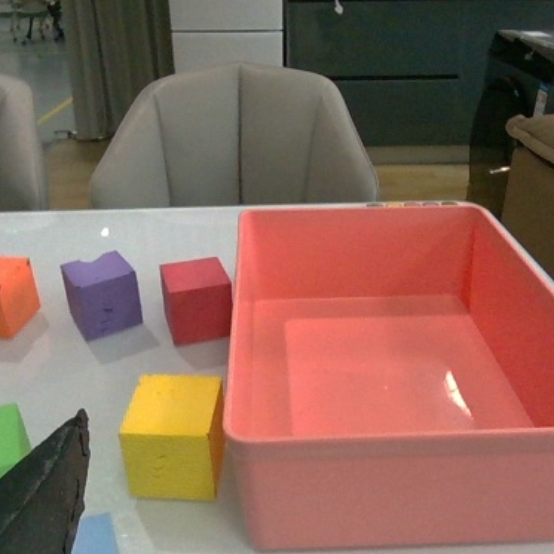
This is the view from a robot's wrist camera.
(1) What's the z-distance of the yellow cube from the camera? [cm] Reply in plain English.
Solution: It's roughly 37.9cm from the lens.
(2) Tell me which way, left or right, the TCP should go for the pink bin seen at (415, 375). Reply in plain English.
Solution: right
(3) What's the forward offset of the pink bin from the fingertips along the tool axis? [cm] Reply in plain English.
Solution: Approx. 34.4cm.
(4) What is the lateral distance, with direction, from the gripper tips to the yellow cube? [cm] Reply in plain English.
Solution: Looks like 6.8cm left.
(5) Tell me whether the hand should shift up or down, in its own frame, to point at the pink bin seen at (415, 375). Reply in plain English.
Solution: The gripper should go down.
